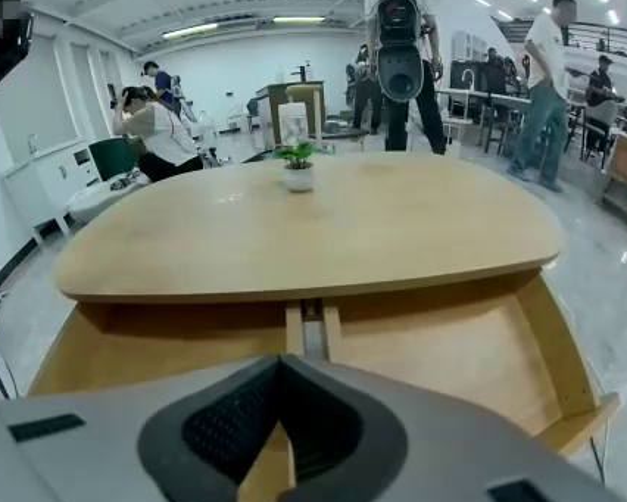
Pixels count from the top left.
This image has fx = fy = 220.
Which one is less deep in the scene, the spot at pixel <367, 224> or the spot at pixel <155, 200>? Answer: That's the spot at pixel <367, 224>.
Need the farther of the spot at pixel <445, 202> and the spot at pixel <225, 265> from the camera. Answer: The spot at pixel <445, 202> is the farther one.
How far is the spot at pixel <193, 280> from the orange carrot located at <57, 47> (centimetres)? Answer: I can't answer that: there isn't an orange carrot in the photo.
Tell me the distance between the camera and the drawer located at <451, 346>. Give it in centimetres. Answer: 27.8 cm from the camera.
